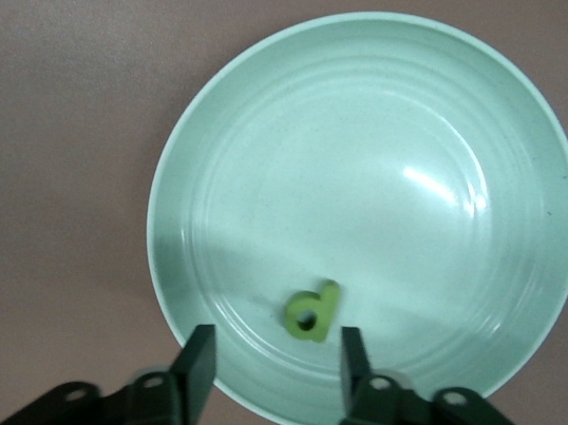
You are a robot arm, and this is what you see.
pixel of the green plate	(385,159)
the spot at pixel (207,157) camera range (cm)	19.1
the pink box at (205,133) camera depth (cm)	not visible
